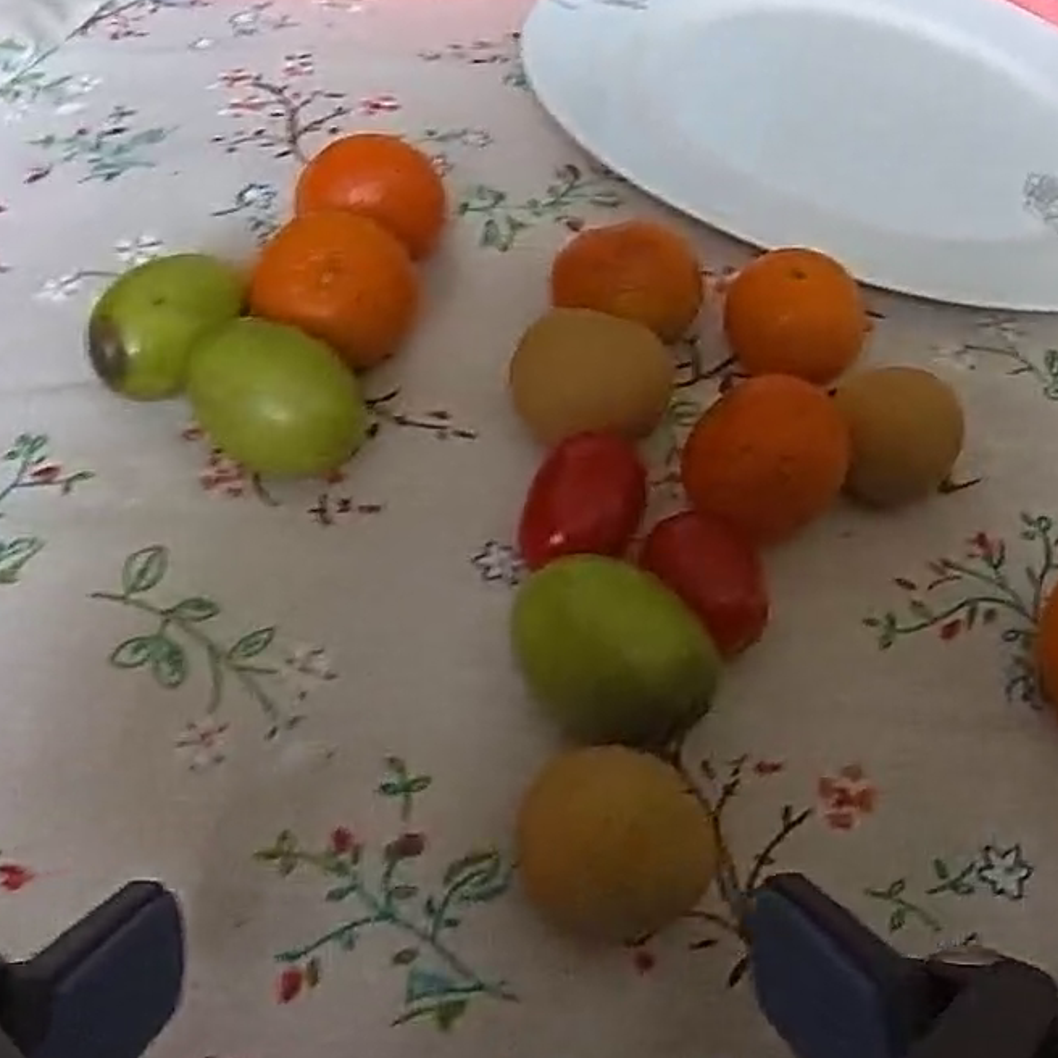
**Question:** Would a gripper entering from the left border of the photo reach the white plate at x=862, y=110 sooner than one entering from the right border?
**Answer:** no

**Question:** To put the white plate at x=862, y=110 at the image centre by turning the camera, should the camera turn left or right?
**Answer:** right

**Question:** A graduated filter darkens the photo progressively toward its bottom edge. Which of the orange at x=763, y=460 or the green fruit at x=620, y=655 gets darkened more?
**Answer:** the green fruit

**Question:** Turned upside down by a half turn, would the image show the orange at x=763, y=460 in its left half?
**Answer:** yes

